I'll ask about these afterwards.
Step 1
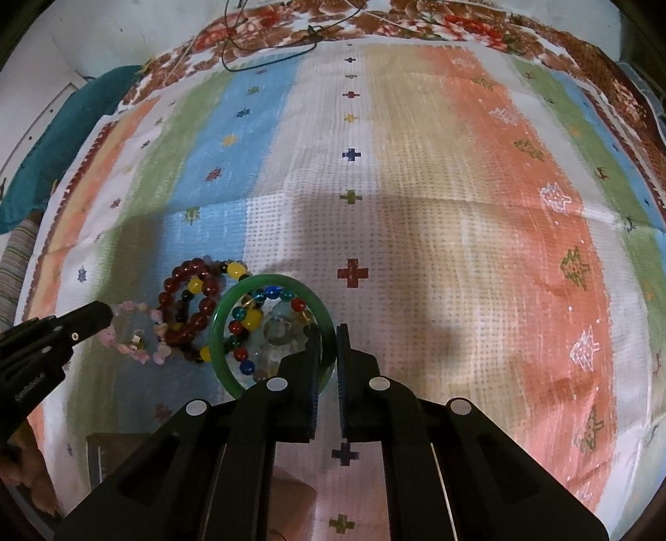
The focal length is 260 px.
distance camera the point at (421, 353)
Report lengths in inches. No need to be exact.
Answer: 6
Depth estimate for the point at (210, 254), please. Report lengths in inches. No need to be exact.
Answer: 8
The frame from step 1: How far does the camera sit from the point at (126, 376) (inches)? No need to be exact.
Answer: 6
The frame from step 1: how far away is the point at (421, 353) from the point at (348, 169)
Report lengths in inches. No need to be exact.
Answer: 6
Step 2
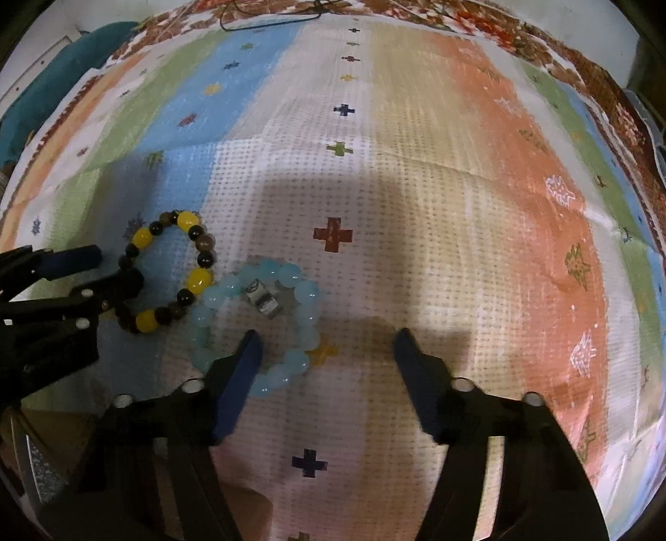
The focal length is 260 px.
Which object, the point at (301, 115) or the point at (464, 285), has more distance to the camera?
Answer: point at (301, 115)
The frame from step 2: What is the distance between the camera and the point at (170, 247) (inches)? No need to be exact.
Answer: 5
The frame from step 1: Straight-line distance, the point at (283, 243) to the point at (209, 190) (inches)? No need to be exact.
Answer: 4
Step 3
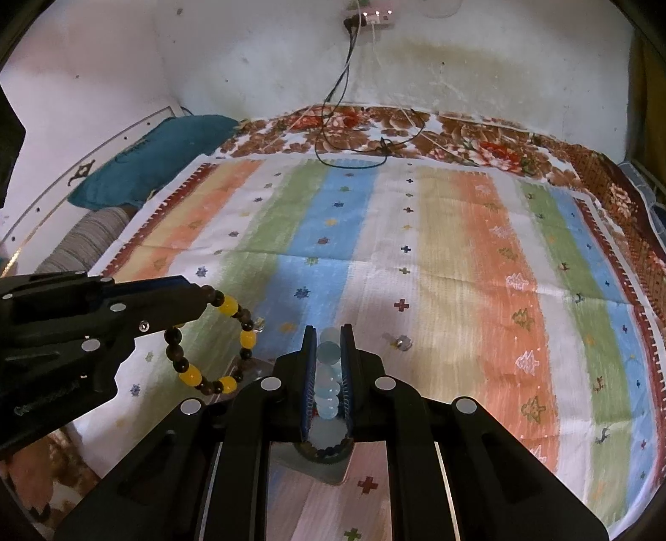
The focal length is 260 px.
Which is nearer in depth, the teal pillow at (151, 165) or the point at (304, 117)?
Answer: teal pillow at (151, 165)
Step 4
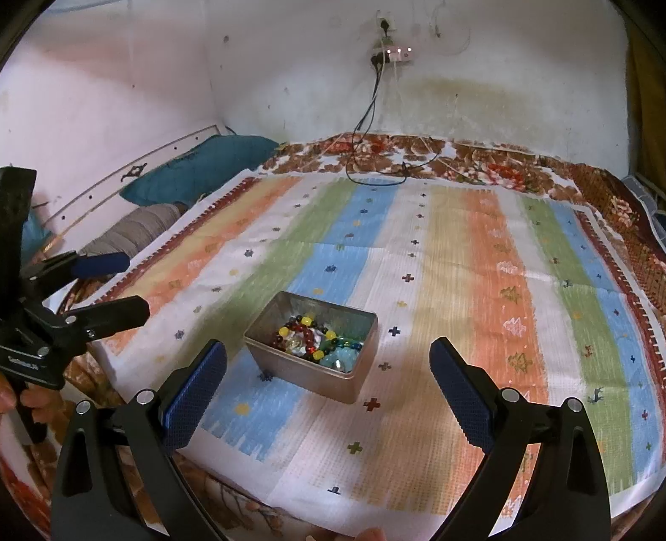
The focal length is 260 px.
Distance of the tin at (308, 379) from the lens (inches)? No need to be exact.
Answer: 11
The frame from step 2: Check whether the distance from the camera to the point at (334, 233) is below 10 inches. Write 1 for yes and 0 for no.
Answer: 1
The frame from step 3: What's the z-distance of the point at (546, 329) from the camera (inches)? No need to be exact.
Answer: 11
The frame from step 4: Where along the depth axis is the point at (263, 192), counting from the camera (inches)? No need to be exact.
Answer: 33
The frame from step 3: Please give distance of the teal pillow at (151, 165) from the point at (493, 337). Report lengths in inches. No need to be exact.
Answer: 39
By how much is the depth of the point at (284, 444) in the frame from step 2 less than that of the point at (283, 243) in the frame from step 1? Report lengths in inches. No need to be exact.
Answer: 3
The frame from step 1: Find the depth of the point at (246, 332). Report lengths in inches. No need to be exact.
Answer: 6
